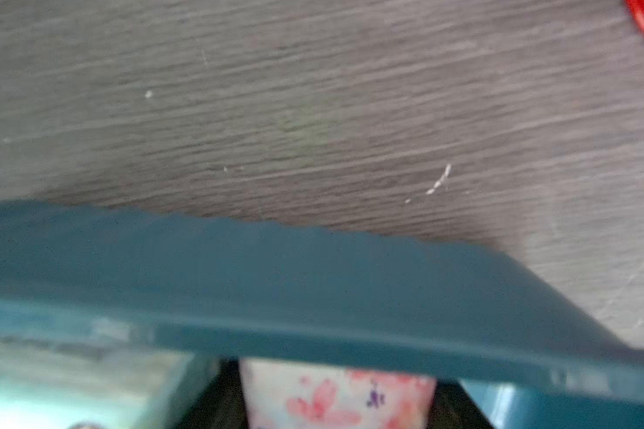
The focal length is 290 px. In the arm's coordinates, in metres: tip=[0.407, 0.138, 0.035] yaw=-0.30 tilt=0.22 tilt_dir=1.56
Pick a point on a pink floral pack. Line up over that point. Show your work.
Pink floral pack: pixel (335, 398)
Spot straight below the gripper: (349, 309)
Offset right in the image ~ 0.000 m
Offset up in the image ~ 0.018 m, ignoring height (the point only appears below the landing spot because of the viewpoint)
Image right, in the arm's axes = (cos(yaw), sin(yaw)) = (cos(-0.30), sin(-0.30)) = (0.955, -0.296)
Image up, in the arm's axes = (-sin(yaw), cos(yaw)) = (0.296, 0.955)
Move = offset right * image right + offset up * image up = 0.000 * (0.955, -0.296) + 0.018 * (0.296, 0.955) = (0.005, 0.017) m
Target = tip + move = (0.407, 0.138) + (0.005, 0.017) = (0.412, 0.155) m
Length of the move = sqrt(0.005**2 + 0.017**2) = 0.018 m
Lined up to begin with (within 0.02 m)? 0.018 < 0.02, so yes
